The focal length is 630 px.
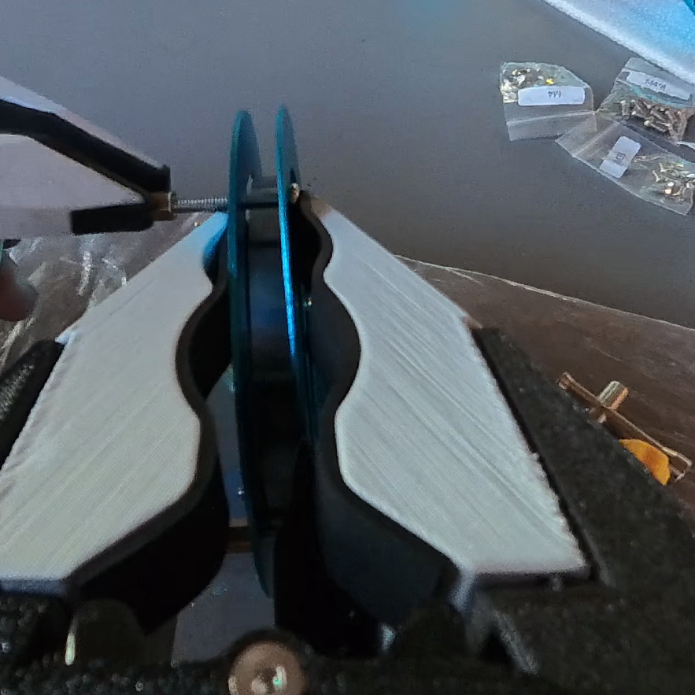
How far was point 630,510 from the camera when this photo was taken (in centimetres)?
7.6

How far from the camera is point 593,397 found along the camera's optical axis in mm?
233

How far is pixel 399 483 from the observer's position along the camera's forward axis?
0.076m

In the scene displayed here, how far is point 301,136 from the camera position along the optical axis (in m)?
0.294

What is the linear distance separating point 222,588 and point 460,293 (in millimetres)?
138

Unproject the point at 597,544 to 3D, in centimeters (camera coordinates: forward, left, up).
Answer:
(7.2, -2.5, -1.9)

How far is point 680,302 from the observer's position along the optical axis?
0.874 feet

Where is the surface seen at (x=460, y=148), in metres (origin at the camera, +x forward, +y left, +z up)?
(0.300, -0.051, 0.097)

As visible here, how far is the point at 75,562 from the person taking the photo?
64mm

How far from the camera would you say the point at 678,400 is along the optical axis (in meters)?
0.244

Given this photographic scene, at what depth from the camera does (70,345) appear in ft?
0.291

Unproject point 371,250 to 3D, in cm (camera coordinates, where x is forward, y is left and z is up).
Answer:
(11.4, -0.3, 1.9)

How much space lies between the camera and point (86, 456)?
7.4 cm
